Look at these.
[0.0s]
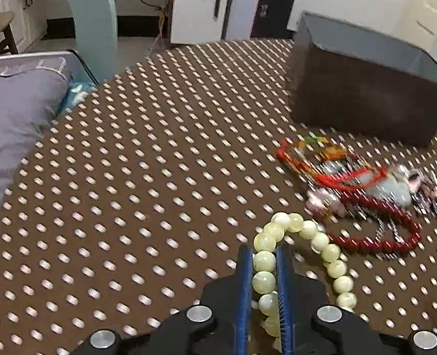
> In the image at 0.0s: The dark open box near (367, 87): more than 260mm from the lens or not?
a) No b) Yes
a
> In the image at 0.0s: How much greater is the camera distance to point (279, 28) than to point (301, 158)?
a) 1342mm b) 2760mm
a
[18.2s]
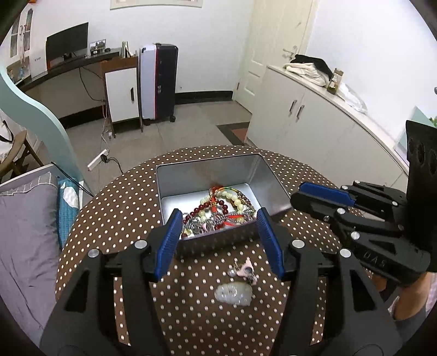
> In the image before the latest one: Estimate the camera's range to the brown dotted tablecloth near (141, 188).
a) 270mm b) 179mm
b
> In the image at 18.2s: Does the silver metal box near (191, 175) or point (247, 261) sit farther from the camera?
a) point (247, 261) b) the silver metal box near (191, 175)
b
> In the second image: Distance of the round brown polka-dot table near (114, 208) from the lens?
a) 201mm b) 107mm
a
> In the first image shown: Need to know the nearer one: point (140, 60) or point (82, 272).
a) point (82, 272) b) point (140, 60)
a
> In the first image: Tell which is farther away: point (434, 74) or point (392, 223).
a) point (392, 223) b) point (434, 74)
b
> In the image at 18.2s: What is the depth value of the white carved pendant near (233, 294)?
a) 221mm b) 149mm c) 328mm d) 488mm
b
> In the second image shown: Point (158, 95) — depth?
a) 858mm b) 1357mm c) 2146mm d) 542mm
b
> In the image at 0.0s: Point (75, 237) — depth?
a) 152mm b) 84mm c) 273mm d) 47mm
a
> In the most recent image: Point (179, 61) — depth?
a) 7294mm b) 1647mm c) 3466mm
b
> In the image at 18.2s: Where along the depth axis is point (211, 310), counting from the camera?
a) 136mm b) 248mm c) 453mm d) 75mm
a
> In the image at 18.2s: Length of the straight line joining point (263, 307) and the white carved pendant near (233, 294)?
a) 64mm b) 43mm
b
